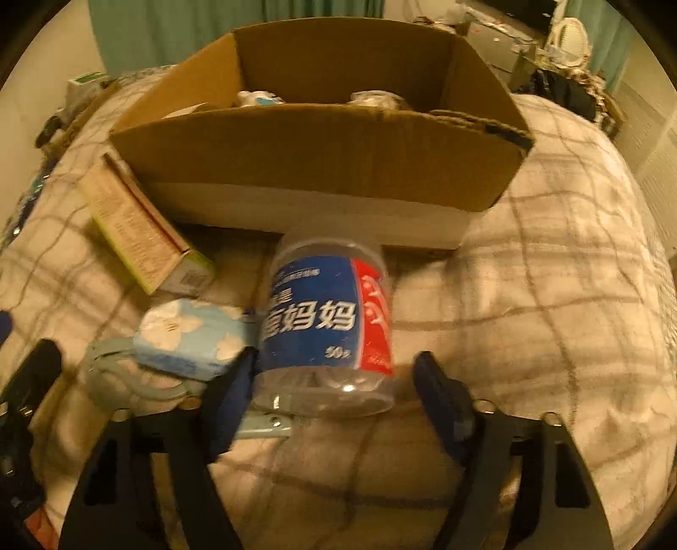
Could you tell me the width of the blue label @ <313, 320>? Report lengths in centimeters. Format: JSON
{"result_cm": 3.8}

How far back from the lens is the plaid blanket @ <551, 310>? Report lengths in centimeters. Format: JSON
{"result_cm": 10.7}

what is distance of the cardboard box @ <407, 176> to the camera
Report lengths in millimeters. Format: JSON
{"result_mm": 100}

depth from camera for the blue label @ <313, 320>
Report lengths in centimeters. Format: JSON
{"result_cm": 9.3}

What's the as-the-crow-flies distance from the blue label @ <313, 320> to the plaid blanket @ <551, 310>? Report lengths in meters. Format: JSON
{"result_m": 0.125}

